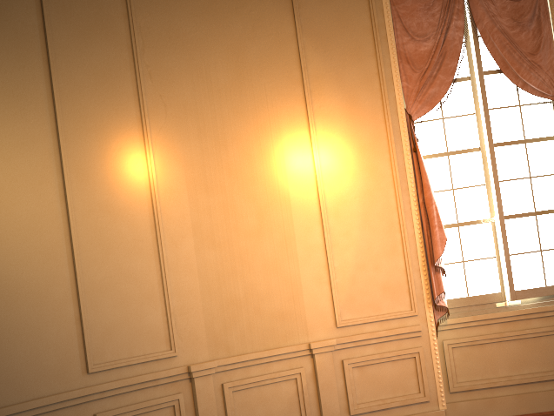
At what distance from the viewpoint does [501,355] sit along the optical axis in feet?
20.9

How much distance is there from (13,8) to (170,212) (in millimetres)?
1655

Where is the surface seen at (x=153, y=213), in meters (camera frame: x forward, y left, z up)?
(5.60, 0.87, -0.04)

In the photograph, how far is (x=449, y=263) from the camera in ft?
21.4

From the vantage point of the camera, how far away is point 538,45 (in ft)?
20.6

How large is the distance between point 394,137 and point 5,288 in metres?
3.26

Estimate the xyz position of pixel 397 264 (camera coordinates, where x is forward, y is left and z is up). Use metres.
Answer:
(6.29, -0.99, -0.46)

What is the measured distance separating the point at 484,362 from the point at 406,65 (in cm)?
260

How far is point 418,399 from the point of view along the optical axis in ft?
20.1

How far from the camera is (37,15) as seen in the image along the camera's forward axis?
5.25 m

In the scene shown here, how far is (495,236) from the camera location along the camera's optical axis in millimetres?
6451

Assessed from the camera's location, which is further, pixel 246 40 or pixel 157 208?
pixel 246 40

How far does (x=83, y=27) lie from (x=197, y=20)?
3.09 feet

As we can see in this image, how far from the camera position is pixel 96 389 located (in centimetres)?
501

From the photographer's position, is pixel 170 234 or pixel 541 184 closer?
pixel 170 234

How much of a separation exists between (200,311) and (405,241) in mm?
1790

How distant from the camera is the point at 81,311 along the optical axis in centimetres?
506

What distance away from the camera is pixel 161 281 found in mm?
5554

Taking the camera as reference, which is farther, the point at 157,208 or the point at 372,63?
the point at 372,63

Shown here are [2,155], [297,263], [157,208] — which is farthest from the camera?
[297,263]

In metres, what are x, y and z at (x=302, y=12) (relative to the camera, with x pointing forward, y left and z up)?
(6.42, -0.21, 1.59)

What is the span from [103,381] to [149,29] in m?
2.55

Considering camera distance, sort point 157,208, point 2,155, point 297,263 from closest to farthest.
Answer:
point 2,155 < point 157,208 < point 297,263
